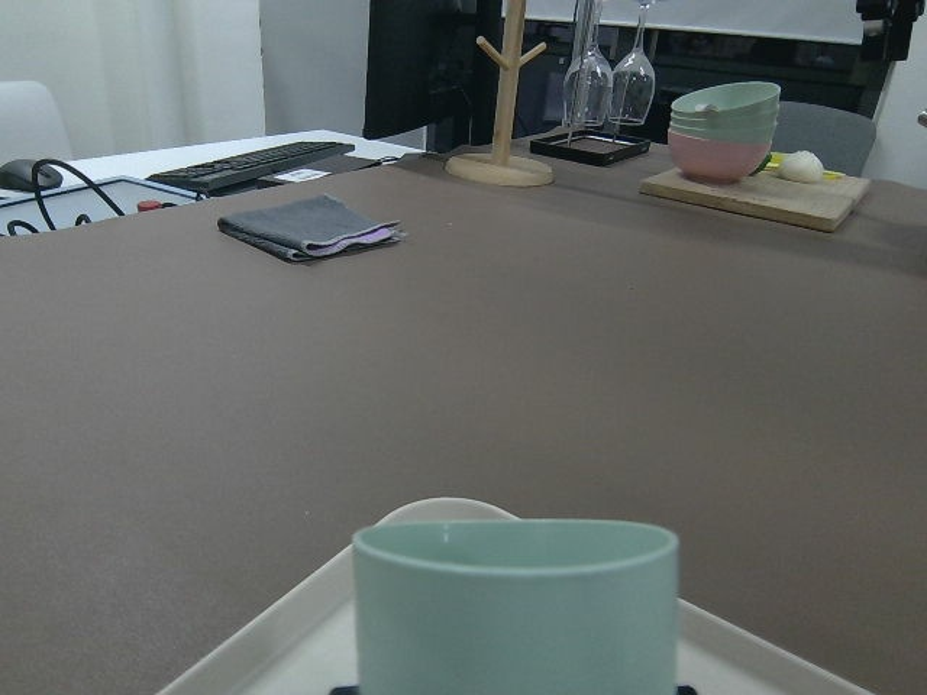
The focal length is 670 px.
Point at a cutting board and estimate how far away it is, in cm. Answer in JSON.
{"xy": [819, 206], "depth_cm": 81.6}
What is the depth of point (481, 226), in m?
0.69
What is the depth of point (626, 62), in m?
1.11
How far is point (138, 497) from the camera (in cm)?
28.6
